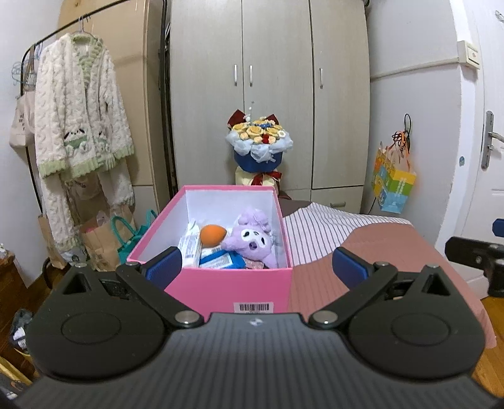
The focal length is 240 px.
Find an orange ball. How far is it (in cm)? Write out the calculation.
Position in the image: (212, 235)
Endpoints: (200, 236), (225, 236)
Size in pixels = 225 - 200 = 25 px
Real size ≈ 4.7 cm
Distance from the camera = focal length · real size / size in pixels = 240 · 4.7 / 25 = 45.1 cm
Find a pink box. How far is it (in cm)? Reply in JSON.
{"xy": [205, 290], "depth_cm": 26.5}
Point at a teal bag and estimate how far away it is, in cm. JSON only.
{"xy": [121, 252], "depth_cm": 93.9}
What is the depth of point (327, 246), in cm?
49.0
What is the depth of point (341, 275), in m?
0.12
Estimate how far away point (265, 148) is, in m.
0.88
